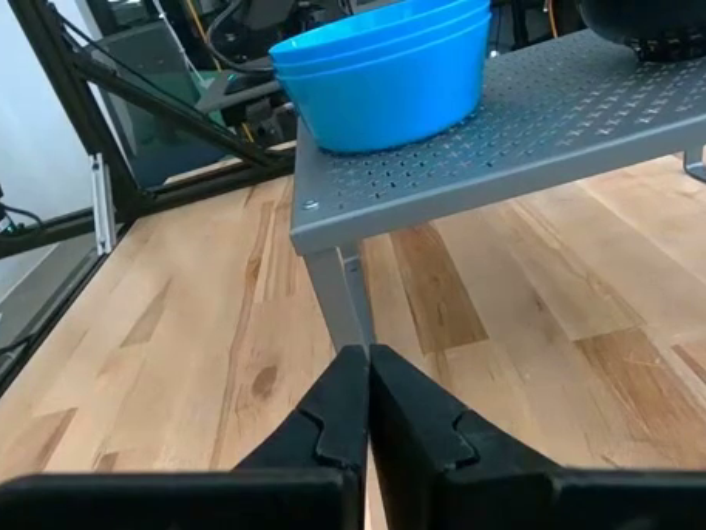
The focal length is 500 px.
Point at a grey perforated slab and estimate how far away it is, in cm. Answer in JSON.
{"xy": [586, 113], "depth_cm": 23.2}
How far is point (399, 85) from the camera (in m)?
0.238
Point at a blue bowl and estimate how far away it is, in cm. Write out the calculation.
Location: (377, 105)
Opposite edges: (386, 57), (410, 140)
Span in the image = √((410 − 386)² + (140 − 57)²) = 86 px
True span ≈ 4.3 cm
Depth = focal length × true span ÷ span in the image = 500 × 4.3 ÷ 86 = 25.0 cm
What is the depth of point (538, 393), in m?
0.275
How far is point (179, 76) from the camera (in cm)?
292.5
